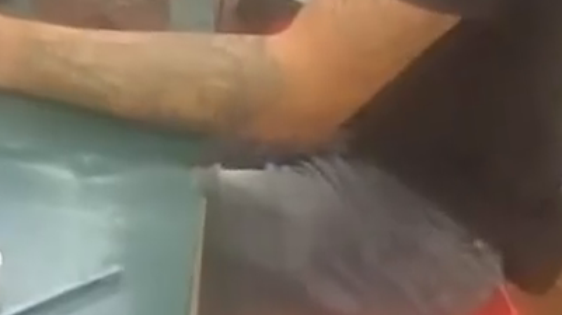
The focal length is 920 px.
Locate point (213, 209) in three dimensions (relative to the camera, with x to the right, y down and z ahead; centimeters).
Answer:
(-6.1, 4.7, 84.0)

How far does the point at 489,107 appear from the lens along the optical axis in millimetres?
793

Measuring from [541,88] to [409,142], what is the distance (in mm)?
122

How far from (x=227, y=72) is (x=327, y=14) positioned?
0.089m

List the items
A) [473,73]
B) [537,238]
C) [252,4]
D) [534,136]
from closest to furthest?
[473,73], [534,136], [537,238], [252,4]

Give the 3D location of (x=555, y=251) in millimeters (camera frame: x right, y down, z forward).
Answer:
(272, 93, 949)

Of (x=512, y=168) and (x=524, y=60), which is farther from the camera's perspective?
(x=512, y=168)

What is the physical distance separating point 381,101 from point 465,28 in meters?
0.086

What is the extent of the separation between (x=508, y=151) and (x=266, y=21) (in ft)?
2.764

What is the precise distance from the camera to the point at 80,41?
2.337 ft

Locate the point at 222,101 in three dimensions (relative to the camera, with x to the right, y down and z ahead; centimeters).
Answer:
(-4.4, -4.2, 69.1)

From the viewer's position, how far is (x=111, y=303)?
535 mm

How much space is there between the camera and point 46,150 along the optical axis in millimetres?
676

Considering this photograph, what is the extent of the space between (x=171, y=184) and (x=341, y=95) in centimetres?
15.2

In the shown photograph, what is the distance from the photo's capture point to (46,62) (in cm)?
71.1

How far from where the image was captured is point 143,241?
1.931ft

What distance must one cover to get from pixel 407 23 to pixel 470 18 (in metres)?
0.051

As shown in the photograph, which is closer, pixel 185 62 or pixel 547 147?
pixel 185 62

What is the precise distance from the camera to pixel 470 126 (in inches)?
31.67

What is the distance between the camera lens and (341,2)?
2.289 feet

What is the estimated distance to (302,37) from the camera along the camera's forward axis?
27.59 inches

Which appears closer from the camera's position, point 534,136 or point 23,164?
point 23,164

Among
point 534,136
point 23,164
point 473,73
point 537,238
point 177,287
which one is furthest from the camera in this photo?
point 537,238
